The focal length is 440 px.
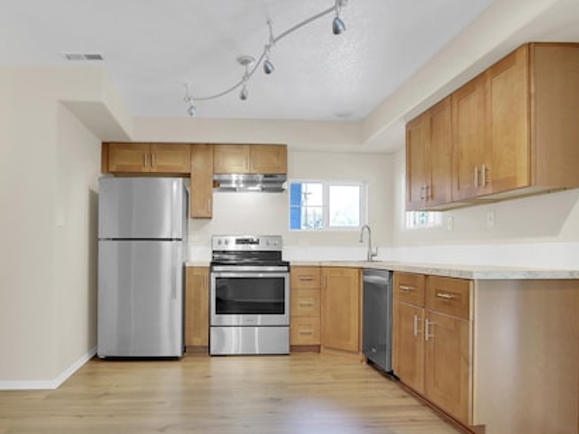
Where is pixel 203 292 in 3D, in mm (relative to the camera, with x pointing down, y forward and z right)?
(776, 4426, -886)

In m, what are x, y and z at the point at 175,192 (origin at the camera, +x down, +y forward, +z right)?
(-0.23, 4.21, -1.10)

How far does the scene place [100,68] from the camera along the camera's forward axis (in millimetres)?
3341

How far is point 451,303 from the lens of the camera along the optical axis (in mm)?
2654

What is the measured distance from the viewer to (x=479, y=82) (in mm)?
2987

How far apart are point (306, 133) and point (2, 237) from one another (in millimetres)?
3079

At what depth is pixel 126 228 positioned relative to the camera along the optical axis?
4.07 m

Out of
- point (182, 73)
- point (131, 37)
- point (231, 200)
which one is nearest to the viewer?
point (131, 37)

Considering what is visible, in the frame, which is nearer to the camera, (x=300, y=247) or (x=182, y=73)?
(x=182, y=73)

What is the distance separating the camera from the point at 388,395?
3164 mm

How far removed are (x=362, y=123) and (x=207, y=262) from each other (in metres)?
2.24

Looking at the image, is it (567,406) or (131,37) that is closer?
(567,406)

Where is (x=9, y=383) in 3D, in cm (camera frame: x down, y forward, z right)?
(123, 302, -206)

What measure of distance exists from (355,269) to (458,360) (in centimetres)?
189

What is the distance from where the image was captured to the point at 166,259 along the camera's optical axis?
4.11 metres

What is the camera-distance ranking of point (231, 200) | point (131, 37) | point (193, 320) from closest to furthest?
point (131, 37) < point (193, 320) < point (231, 200)

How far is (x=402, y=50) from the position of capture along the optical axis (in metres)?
3.23

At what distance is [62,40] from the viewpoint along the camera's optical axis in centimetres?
291

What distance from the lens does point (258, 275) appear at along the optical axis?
446 cm

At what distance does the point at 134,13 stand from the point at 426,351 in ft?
9.08

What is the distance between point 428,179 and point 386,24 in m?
1.27

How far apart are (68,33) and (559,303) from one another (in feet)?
10.9

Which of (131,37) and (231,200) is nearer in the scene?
(131,37)
